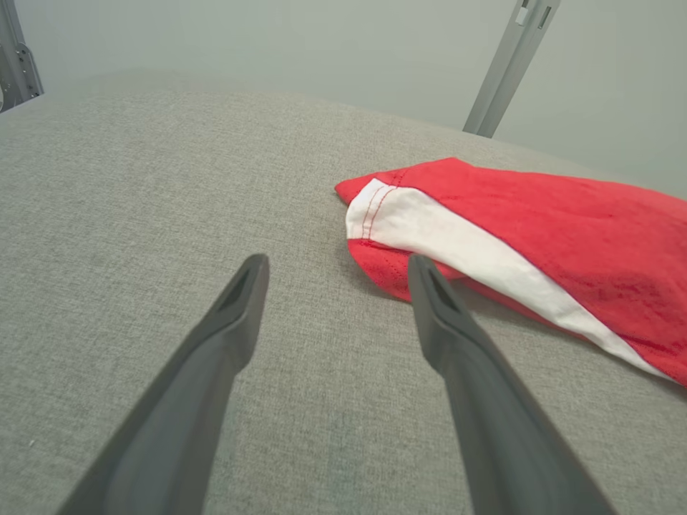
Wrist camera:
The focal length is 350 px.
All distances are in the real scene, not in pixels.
Q1. what is distance between the spot at pixel (x=621, y=134) and the spot at pixel (x=302, y=61)
A1. 0.663m

Q2. Estimate, in the real 3D scene, the distance from the spot at pixel (x=458, y=336) to the spot at pixel (x=653, y=105).
A2. 0.882m

Q3. Depth reading at the spot at pixel (x=357, y=320)?
A3. 0.184m

Q4. How much farther off is the spot at pixel (x=302, y=61) than the spot at pixel (x=458, y=336)?
A4. 0.592m

